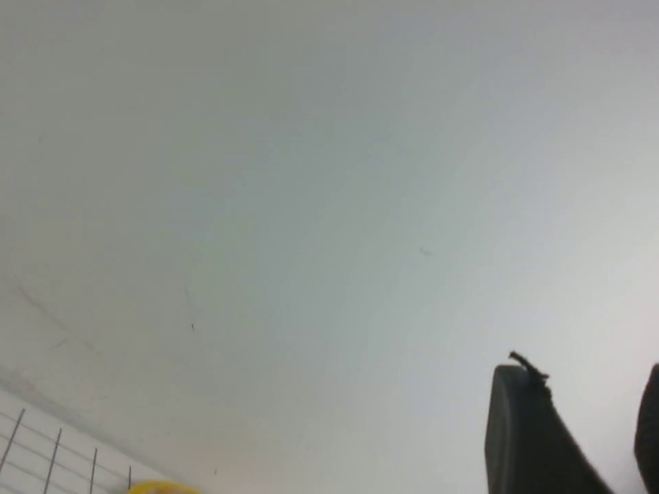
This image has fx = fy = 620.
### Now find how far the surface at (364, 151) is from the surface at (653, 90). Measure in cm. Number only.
37

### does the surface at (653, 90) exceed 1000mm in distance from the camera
no

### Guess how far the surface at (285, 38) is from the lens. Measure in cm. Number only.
65

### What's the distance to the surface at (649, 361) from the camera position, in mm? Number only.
922

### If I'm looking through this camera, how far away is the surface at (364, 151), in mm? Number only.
709

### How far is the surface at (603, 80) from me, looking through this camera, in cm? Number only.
74

